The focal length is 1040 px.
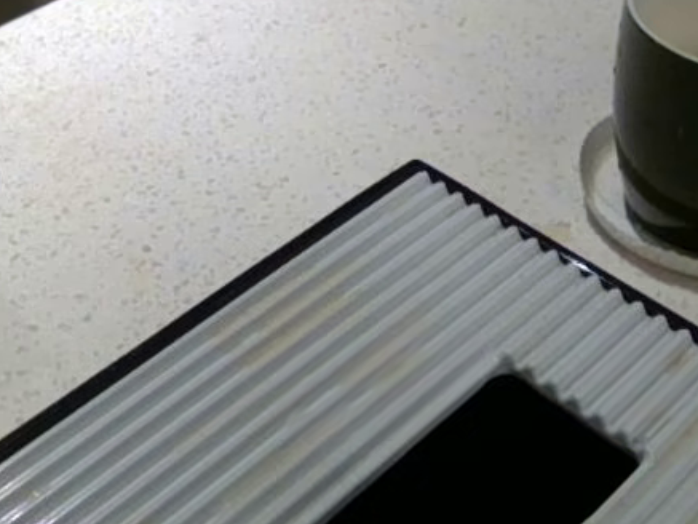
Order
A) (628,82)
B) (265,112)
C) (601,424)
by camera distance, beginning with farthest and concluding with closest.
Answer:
(265,112) → (628,82) → (601,424)

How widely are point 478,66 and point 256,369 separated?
360 mm

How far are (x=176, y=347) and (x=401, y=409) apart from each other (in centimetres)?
4.4

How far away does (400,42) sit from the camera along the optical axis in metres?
0.539

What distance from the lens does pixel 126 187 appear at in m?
0.463

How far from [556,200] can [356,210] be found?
0.226 m

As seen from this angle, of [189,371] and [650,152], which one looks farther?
[650,152]

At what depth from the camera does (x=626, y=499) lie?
0.571ft

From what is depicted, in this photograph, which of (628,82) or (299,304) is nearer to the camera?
(299,304)

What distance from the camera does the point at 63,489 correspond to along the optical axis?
0.578 ft

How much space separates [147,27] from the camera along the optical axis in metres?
0.552

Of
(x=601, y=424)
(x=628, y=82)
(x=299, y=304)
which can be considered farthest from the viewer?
(x=628, y=82)

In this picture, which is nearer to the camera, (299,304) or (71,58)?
(299,304)

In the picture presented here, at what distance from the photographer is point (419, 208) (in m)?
0.228

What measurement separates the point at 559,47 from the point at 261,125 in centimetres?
16.0

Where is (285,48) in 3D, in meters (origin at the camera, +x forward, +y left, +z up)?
(0.539, 0.034, 0.111)

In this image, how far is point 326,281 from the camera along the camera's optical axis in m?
0.210

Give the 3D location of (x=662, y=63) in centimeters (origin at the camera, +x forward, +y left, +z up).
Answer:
(36.6, -10.8, 6.9)

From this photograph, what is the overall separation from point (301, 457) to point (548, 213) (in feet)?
0.939

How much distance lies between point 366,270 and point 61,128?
1.052ft

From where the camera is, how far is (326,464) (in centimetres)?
17.9

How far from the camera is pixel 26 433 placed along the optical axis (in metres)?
0.183

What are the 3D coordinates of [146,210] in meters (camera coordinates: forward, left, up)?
(0.453, 0.090, 0.023)
